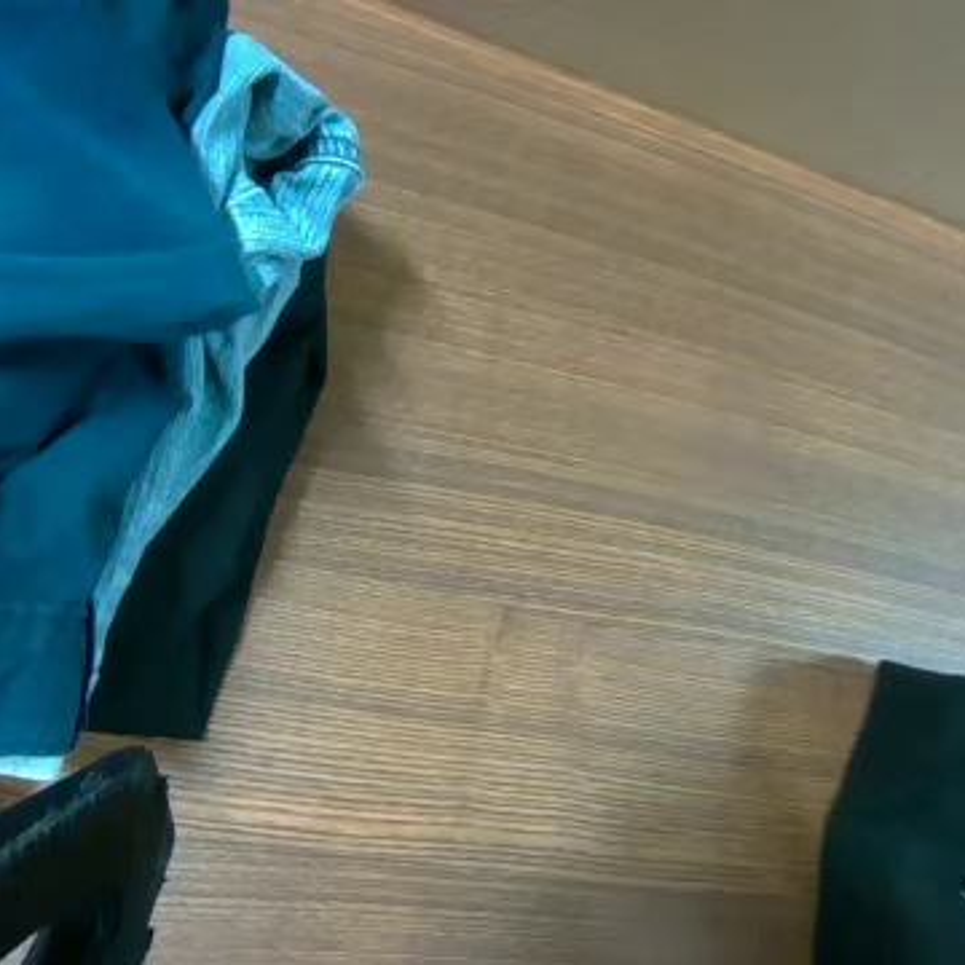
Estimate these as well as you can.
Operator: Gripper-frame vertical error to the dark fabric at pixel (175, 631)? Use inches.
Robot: It's 4.0 inches down.
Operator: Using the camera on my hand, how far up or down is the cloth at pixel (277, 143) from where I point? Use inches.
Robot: Shift 1.9 inches up to line up.
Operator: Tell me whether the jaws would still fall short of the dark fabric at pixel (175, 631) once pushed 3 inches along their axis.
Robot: yes
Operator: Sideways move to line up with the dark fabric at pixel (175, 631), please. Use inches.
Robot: Just about 5.6 inches to the left.
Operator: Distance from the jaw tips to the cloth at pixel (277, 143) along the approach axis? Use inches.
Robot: Looks like 9.5 inches.
